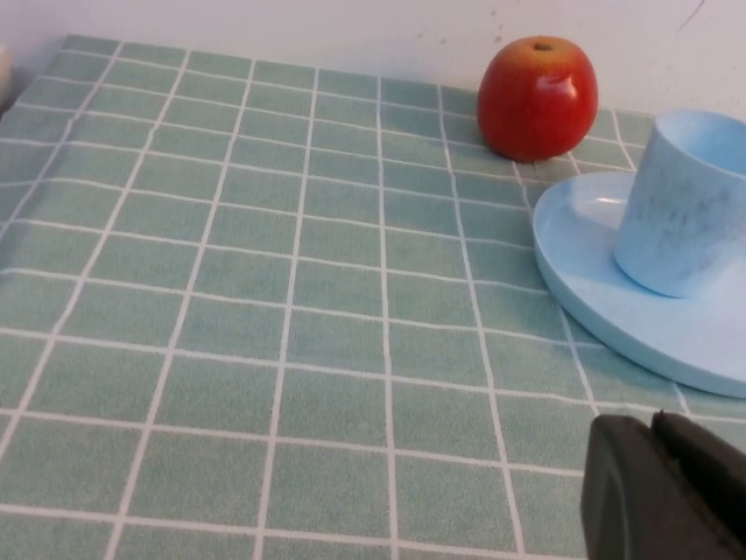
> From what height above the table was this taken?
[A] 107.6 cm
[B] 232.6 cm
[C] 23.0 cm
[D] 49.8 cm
C
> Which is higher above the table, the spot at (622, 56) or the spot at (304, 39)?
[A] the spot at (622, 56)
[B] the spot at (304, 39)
A
